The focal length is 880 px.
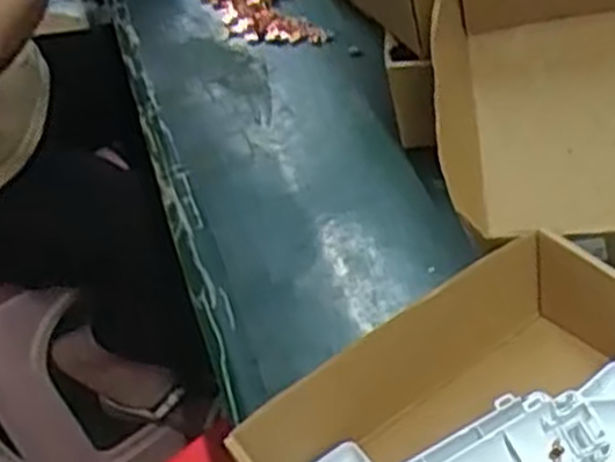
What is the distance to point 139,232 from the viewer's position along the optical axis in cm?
113.1

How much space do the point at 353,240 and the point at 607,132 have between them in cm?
18.7

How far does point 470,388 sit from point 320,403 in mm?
103

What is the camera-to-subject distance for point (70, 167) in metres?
1.115

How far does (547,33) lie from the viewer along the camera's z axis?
1.991ft

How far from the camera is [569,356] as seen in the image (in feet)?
1.749

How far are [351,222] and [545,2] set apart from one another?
0.200 meters

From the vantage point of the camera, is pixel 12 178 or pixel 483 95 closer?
pixel 483 95

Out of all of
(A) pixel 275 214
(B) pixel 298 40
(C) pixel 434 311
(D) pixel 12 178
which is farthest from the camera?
(D) pixel 12 178

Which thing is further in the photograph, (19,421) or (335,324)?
(19,421)

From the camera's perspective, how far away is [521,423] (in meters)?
0.425

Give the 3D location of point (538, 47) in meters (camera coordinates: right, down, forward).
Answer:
(0.158, -0.126, 0.604)

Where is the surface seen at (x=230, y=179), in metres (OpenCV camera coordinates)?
(-0.056, -0.038, 0.717)

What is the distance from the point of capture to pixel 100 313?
1208 millimetres

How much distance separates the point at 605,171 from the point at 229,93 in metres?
0.356

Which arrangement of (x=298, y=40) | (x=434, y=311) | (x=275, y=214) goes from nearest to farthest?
(x=434, y=311), (x=275, y=214), (x=298, y=40)

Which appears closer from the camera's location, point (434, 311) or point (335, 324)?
point (434, 311)

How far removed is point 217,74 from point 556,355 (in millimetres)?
416

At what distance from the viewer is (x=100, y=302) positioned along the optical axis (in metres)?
1.192

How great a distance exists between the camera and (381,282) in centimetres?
58.0

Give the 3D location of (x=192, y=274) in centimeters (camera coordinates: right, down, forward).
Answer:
(-7.8, 3.2, 64.7)

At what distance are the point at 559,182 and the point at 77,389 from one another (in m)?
0.926

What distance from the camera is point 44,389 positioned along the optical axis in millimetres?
1210
